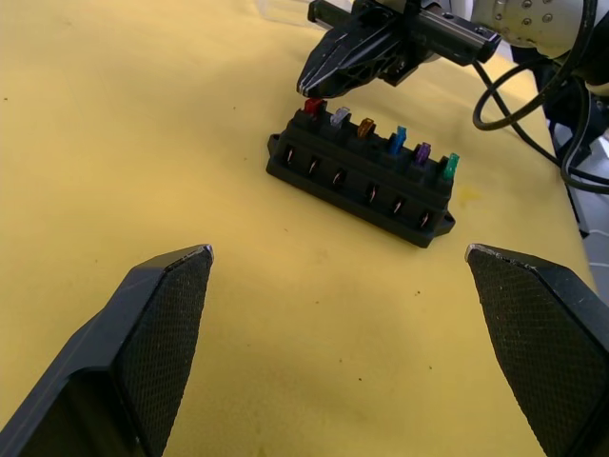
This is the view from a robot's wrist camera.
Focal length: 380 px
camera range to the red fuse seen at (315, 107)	19.2 cm
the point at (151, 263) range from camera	8.0 cm
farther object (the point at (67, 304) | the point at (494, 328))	The point at (67, 304)
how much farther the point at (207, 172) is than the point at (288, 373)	6.1 cm
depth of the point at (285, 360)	14.2 cm
